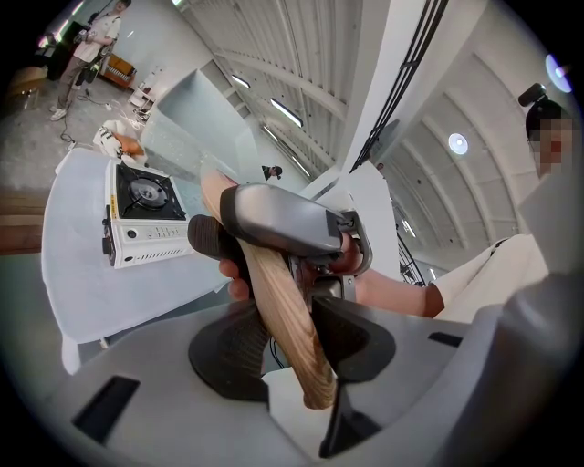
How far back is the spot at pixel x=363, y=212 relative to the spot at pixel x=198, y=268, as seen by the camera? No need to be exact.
Behind the spot at pixel x=198, y=268, at a greater camera distance, sits the spot at pixel x=363, y=212, by 3.2 meters.
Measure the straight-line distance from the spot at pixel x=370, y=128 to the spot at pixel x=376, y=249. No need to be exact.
The spot at pixel x=376, y=249 lies at a distance from the spot at pixel x=370, y=128 of about 3.1 meters.
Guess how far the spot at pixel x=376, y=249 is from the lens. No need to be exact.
The camera sees the spot at pixel x=376, y=249 at a depth of 3.6 meters.
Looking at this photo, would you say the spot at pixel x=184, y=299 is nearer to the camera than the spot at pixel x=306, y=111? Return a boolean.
true
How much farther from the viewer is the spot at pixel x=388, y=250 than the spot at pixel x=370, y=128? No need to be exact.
With the spot at pixel x=370, y=128 set to zero depth, the spot at pixel x=388, y=250 sits at 1.9 meters.
